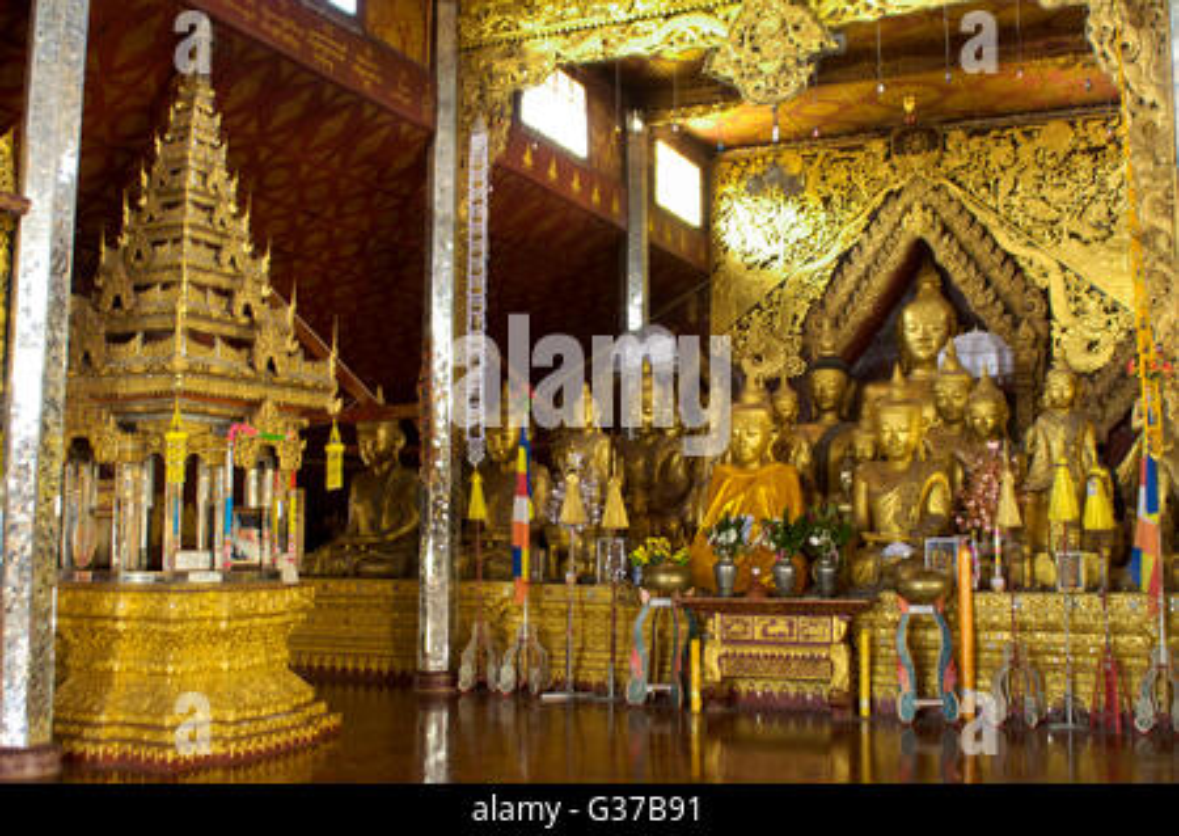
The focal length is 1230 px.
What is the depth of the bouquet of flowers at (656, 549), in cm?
763.5
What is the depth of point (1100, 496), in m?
6.836
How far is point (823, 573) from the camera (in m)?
7.121
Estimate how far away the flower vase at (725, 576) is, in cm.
725.4
